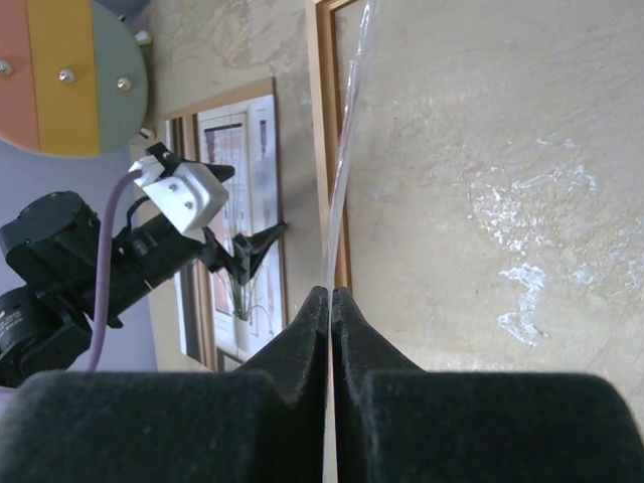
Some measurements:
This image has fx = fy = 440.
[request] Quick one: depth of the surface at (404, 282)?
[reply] 39.4 centimetres
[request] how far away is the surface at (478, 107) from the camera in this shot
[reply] 32.2 centimetres
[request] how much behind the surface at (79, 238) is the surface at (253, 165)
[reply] 19.6 centimetres
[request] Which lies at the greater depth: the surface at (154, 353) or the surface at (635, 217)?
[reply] The surface at (154, 353)
